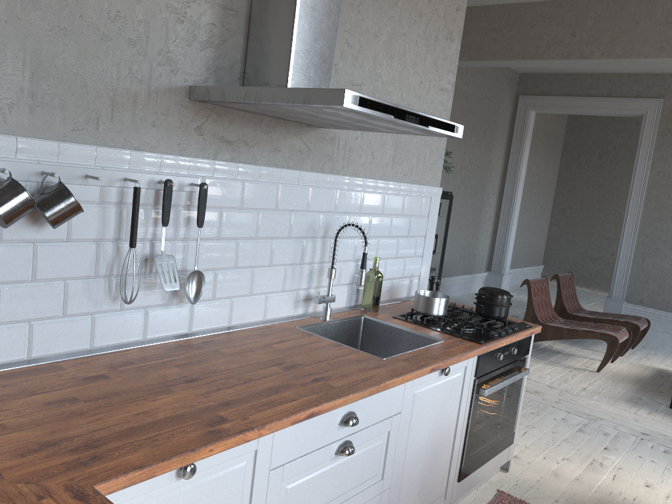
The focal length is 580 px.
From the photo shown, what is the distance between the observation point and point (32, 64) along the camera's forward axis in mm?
1641

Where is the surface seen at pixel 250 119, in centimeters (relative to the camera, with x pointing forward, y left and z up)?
(229, 44, 52)

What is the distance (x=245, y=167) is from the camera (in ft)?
7.41

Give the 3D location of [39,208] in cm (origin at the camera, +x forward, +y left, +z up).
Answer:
(159, 88, 12)

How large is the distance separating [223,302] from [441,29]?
199 cm

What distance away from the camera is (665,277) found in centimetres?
750

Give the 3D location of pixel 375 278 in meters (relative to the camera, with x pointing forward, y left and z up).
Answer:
(2.89, -0.07, -0.13)

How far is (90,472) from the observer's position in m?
1.21

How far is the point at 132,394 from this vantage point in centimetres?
161

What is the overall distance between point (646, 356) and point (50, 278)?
6113mm

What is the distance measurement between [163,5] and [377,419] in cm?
157

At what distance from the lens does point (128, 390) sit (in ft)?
5.35

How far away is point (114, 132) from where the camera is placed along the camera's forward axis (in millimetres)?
1865

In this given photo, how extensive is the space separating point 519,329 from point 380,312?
71 centimetres

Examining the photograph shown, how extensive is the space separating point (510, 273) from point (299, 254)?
22.8 feet

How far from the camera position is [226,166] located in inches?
86.0

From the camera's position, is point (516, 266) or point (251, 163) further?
point (516, 266)

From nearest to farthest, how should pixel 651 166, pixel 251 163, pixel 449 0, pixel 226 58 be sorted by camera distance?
pixel 226 58 → pixel 251 163 → pixel 449 0 → pixel 651 166

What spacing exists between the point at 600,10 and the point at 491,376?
149 inches

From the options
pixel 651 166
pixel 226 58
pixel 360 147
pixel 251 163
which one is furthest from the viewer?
pixel 651 166

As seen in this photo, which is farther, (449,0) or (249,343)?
(449,0)

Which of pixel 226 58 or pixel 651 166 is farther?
pixel 651 166

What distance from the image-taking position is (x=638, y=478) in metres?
3.38
